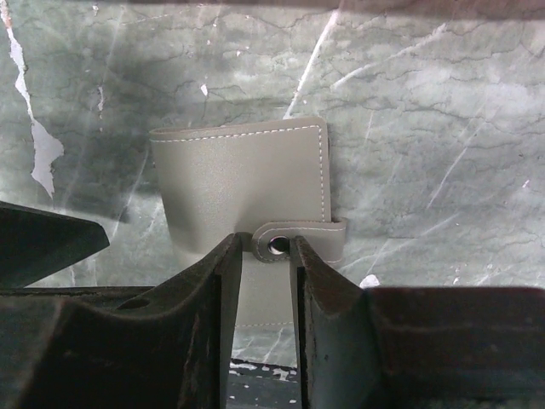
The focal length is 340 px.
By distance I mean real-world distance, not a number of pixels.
1. How far is pixel (85, 149) away from pixel (420, 58)?
0.155 m
2. Estimate the real-world distance between pixel (391, 37) and pixel (529, 275).
0.135 m
3. Please estimate how far pixel (266, 390) lies from pixel (27, 257).
0.164 m
4. Judging by depth only, is pixel (106, 268) nearer to the viewer than pixel (266, 390)? Return a boolean.
true
5. I need to know which of pixel (529, 275) and pixel (391, 37) is farther from the camera.
pixel (529, 275)
